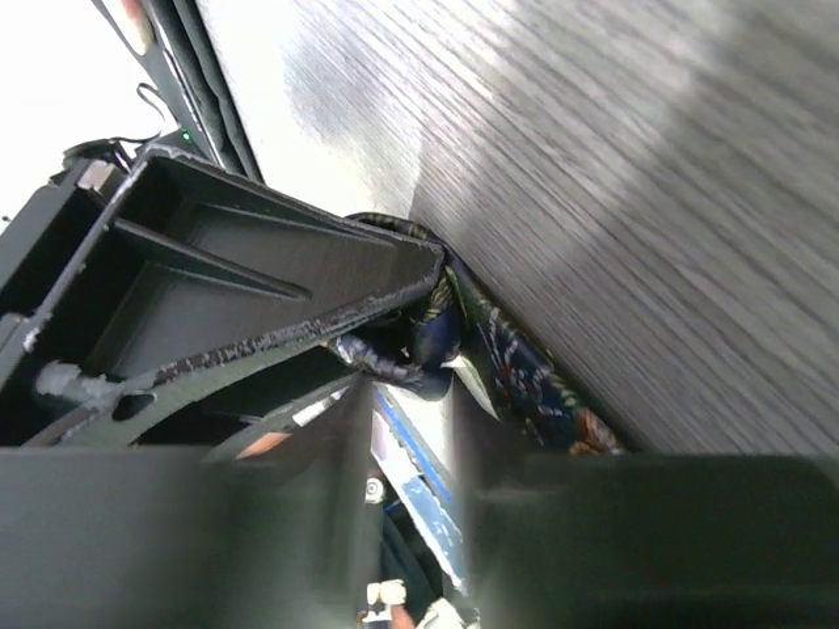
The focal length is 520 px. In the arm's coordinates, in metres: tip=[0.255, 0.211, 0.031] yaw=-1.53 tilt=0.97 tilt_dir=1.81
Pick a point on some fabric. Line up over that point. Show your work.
Fabric: pixel (407, 347)
Where the gripper would land: (462, 344)
Gap right in the picture ≈ -0.005 m
Gap up in the picture ≈ 0.009 m
Picture right, in the arm's axes = (cos(yaw), sin(yaw)) = (cos(-1.53), sin(-1.53)) = (0.041, -0.999)
Picture up, in the arm's axes = (-sin(yaw), cos(yaw)) = (0.999, 0.041)
Move = gap right · picture right + gap up · picture up = -0.005 · (0.041, -0.999) + 0.009 · (0.999, 0.041) = (0.009, 0.005) m
New position = tip + move = (0.255, 0.211) + (0.009, 0.005) = (0.264, 0.216) m
Length of the move = √(0.009² + 0.005²) = 0.010 m
Lined up already (within 0.02 m)? 0.010 < 0.02, so yes
